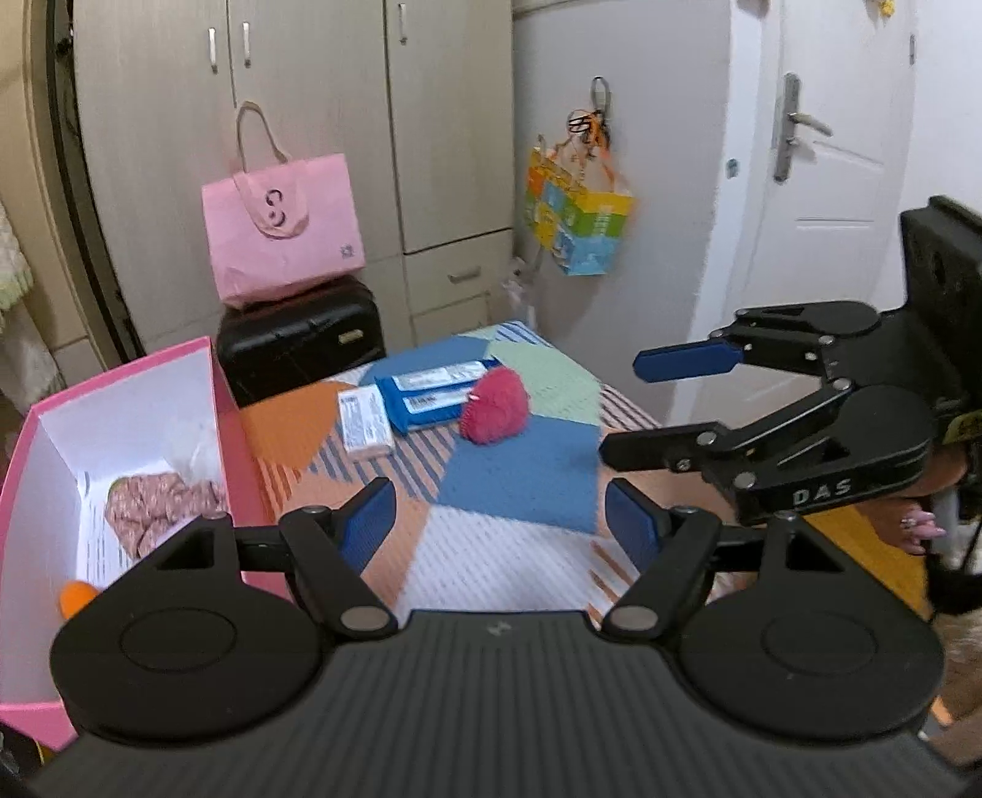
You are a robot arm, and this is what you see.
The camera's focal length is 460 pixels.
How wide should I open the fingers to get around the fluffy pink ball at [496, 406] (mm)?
57 mm
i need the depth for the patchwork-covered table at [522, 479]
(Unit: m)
0.360 m
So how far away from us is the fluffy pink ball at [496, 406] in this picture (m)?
0.370 m
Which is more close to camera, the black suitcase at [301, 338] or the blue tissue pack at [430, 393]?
The blue tissue pack
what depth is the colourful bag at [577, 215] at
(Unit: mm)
858 mm
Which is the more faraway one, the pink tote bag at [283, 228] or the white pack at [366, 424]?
The pink tote bag
